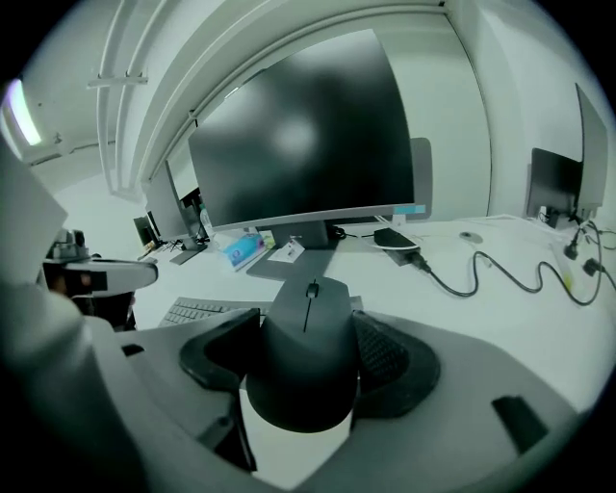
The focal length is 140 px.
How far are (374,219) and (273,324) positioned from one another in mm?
454

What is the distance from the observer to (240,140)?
0.843 ft

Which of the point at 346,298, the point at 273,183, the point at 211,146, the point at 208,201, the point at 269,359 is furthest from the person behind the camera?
the point at 208,201

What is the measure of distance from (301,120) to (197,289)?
1.584 ft

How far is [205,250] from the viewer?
66.1 centimetres

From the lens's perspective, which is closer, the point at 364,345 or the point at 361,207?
the point at 364,345

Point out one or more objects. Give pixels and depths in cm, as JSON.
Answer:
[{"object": "dark grey mouse", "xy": [309, 337], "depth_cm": 7.2}]

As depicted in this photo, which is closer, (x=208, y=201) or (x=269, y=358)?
(x=269, y=358)

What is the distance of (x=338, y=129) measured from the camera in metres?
0.187

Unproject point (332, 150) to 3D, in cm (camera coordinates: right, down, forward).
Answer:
(3.8, -14.3, 20.5)

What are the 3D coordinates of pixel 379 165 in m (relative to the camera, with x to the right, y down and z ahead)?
(0.105, -0.113, 0.188)

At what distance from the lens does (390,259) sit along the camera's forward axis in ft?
0.944

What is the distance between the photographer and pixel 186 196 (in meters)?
1.302

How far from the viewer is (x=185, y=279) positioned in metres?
0.423

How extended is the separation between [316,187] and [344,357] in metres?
0.236

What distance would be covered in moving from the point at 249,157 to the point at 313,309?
1.016 feet

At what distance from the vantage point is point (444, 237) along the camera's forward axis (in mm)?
299

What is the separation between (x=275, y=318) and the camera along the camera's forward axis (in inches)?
3.26
